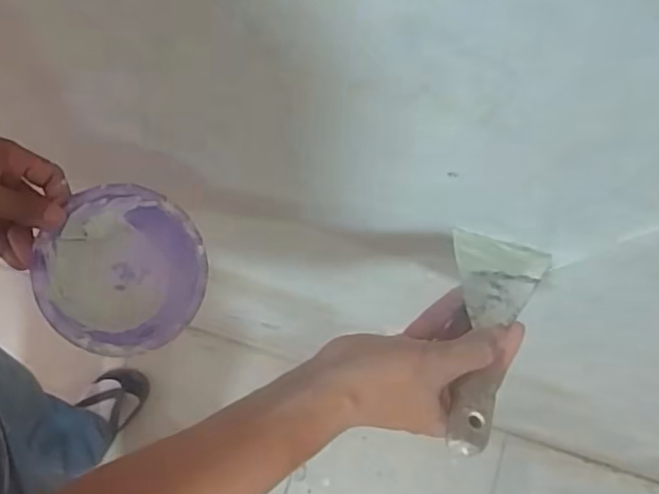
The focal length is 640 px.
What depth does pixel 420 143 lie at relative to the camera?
40.9cm

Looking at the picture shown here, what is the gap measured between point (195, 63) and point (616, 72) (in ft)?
0.743

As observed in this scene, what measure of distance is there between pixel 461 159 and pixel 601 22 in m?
0.138

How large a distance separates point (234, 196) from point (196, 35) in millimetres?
226

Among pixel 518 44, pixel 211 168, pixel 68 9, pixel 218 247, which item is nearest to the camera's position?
pixel 518 44

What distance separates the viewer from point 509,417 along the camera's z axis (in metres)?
1.195

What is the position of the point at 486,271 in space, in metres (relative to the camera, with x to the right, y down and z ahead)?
(0.111, 0.020, 0.489)

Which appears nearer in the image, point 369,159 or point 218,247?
point 369,159

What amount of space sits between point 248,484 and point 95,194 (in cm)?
25.3

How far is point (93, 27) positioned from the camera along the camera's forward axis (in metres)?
0.383

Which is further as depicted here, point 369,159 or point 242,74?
point 369,159

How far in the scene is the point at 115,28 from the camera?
1.246ft

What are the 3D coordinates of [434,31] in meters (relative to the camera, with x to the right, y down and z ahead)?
(0.045, -0.097, 0.313)

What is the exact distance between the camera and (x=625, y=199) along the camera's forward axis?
15.77 inches

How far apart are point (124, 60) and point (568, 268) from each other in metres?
0.357

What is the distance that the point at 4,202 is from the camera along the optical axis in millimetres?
437

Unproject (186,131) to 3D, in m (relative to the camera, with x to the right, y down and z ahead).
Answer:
(-0.109, -0.085, 0.478)

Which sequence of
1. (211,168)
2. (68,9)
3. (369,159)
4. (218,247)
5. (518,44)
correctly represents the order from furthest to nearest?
(218,247) > (211,168) > (369,159) > (68,9) > (518,44)

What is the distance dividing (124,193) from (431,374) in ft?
0.868

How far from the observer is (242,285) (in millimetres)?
887

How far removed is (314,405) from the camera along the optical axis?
38.2 cm

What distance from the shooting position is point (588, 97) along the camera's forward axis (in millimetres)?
325
